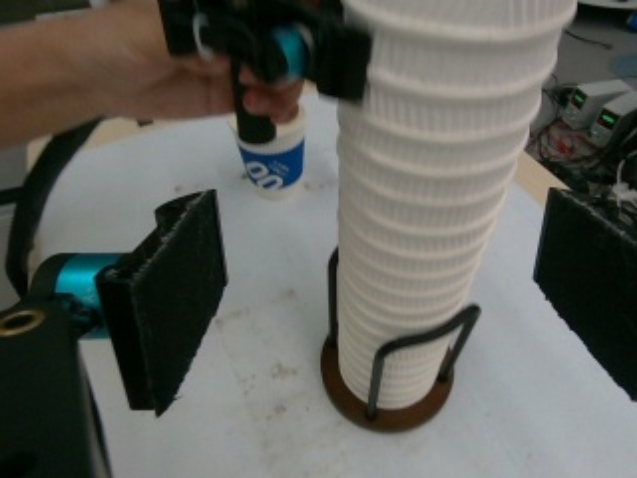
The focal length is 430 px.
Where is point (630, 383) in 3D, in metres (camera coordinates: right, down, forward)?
(0.057, 0.026, 0.075)

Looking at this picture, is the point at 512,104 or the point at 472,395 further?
the point at 472,395

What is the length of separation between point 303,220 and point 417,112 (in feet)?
1.09

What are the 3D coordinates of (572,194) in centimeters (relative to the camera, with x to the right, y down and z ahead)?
(5.7, -1.0, 9.3)

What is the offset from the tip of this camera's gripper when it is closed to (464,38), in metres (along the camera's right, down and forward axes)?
(0.025, -0.063, 0.007)

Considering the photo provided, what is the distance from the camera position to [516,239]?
17.29 inches

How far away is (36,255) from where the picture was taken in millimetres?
449

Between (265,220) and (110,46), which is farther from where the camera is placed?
(265,220)

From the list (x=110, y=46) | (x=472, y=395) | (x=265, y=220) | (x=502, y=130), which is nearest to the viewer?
(x=502, y=130)

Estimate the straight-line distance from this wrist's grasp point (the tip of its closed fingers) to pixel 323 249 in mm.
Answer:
328

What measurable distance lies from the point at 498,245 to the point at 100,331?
1.378 feet

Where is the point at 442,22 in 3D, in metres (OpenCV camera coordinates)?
(0.035, -0.061, 0.119)

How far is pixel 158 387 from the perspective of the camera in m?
0.08

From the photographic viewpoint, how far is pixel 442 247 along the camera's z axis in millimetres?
183

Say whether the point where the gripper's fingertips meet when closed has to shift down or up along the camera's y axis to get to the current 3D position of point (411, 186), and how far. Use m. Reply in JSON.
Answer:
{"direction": "up", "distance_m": 0.026}

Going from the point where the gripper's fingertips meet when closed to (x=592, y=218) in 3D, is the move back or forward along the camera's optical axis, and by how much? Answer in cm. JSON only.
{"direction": "back", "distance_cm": 2.8}

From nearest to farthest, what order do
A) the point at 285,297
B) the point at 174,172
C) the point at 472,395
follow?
the point at 472,395 < the point at 285,297 < the point at 174,172

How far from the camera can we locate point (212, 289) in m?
0.10

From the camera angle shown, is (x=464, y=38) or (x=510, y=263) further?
(x=510, y=263)

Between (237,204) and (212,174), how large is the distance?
6.4cm

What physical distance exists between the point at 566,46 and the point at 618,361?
101.57 inches

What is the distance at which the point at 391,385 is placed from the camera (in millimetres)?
290

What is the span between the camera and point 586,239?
8.6 cm

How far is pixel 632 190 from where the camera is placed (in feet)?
4.59

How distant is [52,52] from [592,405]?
426 millimetres

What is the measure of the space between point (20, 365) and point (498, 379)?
35.2cm

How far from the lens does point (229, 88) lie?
255 mm
